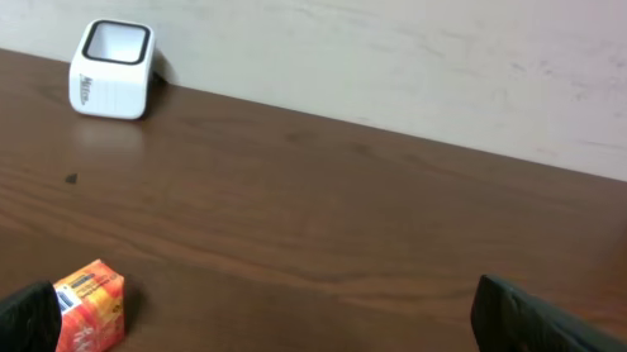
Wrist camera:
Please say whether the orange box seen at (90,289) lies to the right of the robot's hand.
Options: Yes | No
No

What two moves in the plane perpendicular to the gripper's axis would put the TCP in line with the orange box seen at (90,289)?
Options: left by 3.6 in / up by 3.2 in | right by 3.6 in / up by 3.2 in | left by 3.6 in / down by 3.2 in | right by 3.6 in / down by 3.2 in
left by 3.6 in / down by 3.2 in

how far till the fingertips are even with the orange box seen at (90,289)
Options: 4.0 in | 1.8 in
4.0 in

